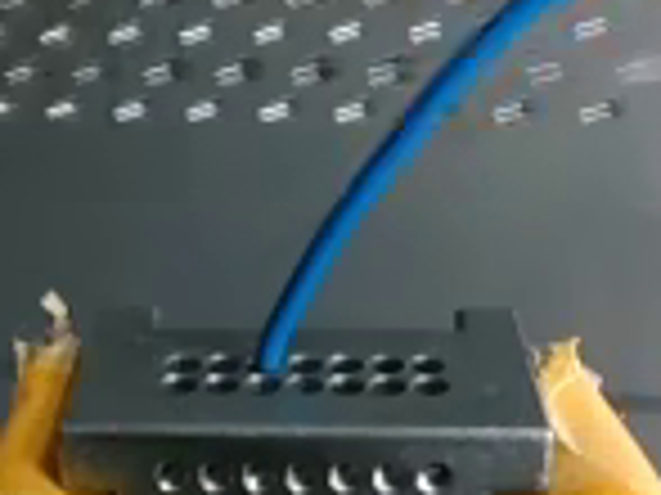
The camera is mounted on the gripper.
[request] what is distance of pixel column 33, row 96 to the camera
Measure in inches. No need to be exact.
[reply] 14 inches
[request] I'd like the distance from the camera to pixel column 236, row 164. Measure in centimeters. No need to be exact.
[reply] 35 centimeters
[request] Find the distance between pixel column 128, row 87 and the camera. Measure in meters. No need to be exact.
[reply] 0.35 meters
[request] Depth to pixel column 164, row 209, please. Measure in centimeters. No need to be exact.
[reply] 35 centimeters
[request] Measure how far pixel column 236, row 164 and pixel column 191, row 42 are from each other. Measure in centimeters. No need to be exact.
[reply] 3 centimeters
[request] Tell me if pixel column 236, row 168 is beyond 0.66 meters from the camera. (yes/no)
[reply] no
